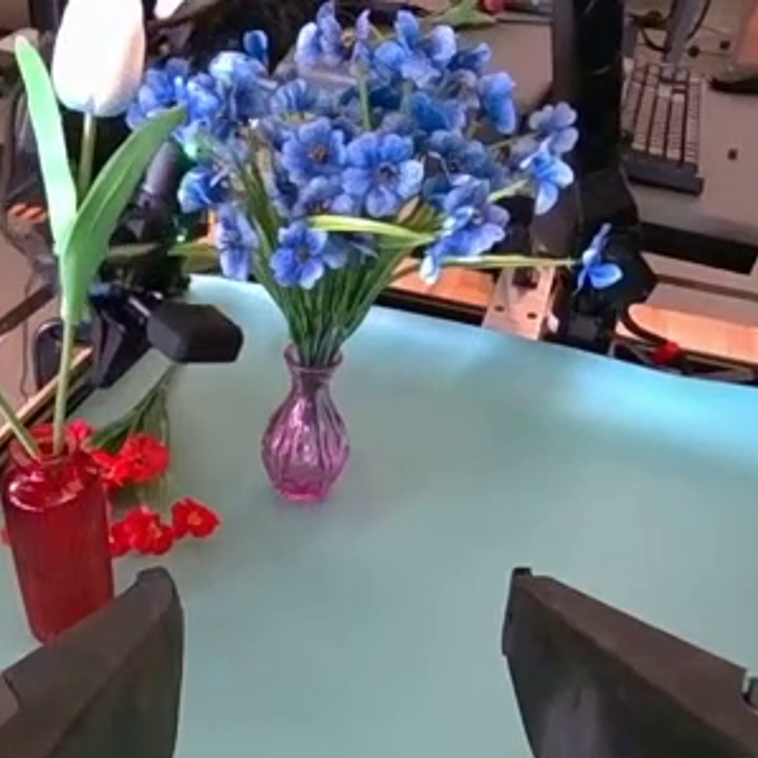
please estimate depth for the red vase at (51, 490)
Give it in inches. 16.3 in
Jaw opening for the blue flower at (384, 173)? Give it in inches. 1.4 in
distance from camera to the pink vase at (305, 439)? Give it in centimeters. 54.8 cm
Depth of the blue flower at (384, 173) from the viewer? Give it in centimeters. 37.7 cm
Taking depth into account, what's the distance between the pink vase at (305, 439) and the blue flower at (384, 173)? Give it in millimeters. 210 mm
